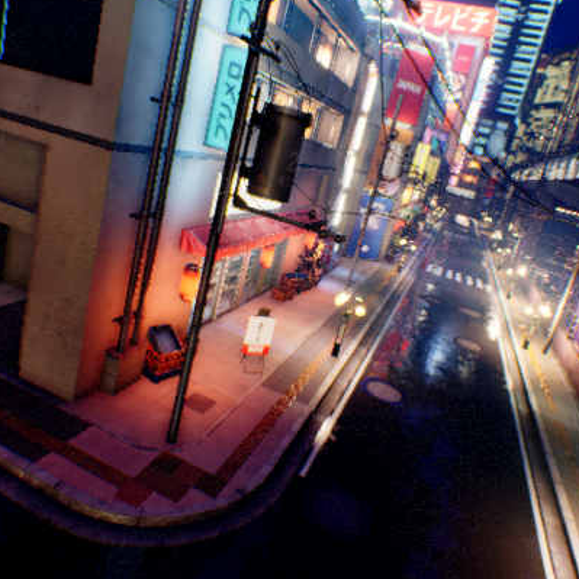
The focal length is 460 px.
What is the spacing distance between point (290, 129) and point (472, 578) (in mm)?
8841

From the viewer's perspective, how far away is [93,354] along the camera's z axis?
1075 centimetres

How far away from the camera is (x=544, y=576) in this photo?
9593 millimetres

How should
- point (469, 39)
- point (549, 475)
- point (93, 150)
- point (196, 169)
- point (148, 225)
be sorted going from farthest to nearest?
point (469, 39), point (549, 475), point (196, 169), point (148, 225), point (93, 150)

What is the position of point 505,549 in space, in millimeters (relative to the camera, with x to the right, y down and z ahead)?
(4450, 5273, 10022)

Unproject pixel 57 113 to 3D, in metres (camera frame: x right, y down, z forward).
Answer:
(-4.73, -3.60, 9.24)

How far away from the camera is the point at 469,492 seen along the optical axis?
11.4 meters

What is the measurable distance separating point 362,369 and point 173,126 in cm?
1024

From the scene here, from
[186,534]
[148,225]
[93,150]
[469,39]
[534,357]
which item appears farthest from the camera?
[469,39]

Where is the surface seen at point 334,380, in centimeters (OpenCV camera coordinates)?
(143, 280, 1491)

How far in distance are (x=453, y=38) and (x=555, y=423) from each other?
2847 inches

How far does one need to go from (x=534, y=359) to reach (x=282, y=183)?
697 inches

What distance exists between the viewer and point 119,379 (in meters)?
11.3

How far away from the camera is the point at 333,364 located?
51.1 feet

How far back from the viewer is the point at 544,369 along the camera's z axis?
2001 centimetres

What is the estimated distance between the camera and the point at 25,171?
10.6 m

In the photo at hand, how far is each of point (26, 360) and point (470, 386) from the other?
1410cm

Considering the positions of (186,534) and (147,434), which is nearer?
(186,534)

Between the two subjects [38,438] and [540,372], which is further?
[540,372]

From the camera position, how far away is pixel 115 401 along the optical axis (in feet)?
36.5

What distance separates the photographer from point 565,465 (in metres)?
13.2

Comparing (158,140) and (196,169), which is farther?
(196,169)

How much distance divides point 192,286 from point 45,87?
5668mm
